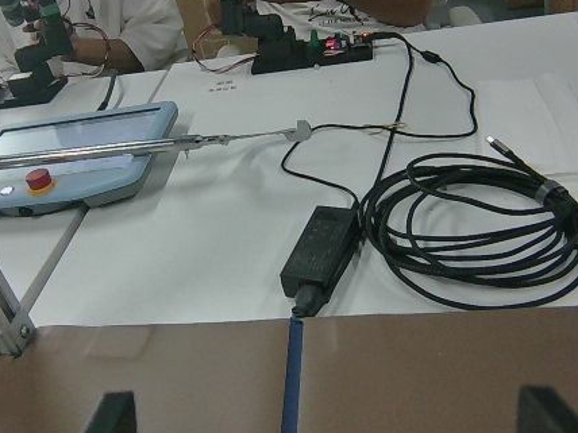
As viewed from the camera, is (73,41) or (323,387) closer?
(323,387)

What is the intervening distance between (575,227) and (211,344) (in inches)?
14.01

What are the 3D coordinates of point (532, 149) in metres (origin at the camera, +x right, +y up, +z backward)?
(0.275, 0.077, -0.712)

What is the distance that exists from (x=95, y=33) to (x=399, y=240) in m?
1.012

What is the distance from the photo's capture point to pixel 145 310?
617mm

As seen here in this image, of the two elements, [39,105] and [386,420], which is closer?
[386,420]

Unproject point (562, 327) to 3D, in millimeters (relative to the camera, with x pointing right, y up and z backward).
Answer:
(181, -73, -425)

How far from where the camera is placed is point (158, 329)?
1.587ft

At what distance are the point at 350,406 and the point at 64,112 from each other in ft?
2.618

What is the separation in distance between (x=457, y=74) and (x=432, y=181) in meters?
0.269

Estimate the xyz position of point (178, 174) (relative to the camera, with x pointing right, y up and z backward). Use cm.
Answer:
(-14.2, 5.4, -80.5)

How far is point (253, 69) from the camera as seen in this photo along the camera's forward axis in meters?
1.013

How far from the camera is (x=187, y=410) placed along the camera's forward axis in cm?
42.3

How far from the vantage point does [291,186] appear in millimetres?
741

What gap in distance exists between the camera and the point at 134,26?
1.370 metres

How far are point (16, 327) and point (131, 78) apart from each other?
0.687 metres

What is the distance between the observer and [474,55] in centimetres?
92.0

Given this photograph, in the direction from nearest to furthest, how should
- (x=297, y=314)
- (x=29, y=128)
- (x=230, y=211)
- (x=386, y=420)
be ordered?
1. (x=386, y=420)
2. (x=297, y=314)
3. (x=230, y=211)
4. (x=29, y=128)

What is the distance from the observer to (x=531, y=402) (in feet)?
0.463

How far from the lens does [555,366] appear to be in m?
0.403

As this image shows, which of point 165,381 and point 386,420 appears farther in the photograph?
point 165,381

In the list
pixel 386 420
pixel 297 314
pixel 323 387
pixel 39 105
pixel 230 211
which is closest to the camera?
pixel 386 420

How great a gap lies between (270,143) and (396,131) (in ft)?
0.538
